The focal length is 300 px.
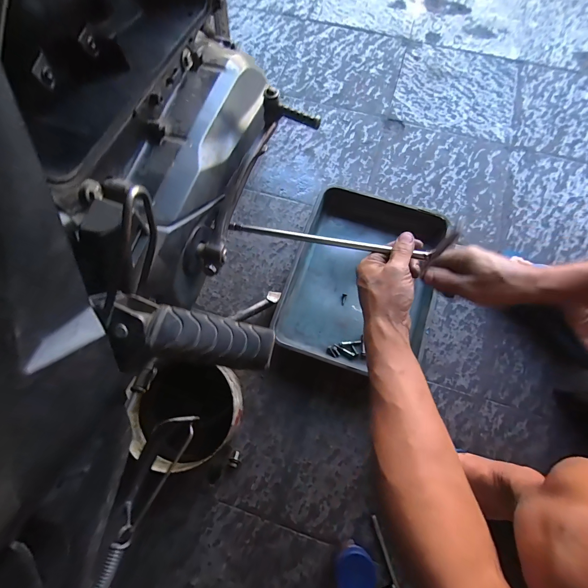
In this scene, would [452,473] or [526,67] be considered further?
[526,67]

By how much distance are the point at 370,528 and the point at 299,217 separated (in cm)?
58.9

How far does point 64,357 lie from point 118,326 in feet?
0.14

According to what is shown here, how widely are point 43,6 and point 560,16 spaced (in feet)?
4.11

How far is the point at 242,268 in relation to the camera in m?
0.64

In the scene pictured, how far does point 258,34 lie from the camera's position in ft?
2.79

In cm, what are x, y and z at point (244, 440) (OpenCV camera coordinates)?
(-8.8, 25.9, 53.3)

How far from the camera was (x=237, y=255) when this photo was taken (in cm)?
64.3

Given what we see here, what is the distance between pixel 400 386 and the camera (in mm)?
313

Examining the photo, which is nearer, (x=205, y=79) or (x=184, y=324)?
(x=184, y=324)

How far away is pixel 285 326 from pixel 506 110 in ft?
2.50

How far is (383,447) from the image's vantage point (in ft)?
0.95

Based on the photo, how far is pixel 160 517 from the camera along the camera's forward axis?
1.601ft

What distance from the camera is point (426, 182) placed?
0.69 meters

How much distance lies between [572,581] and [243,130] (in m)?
0.46

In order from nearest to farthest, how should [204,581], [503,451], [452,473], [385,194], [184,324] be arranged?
1. [184,324]
2. [452,473]
3. [204,581]
4. [503,451]
5. [385,194]

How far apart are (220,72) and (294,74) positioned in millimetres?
593

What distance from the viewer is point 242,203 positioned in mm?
683

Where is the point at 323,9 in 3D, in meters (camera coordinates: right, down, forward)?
(0.086, -0.821, 0.873)

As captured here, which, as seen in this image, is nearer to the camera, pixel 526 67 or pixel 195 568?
pixel 195 568

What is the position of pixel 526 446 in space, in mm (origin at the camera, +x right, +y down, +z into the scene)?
(405, 266, 527)

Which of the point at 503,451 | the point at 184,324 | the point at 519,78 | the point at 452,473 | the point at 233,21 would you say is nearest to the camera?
the point at 184,324

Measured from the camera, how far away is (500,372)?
56.2 centimetres
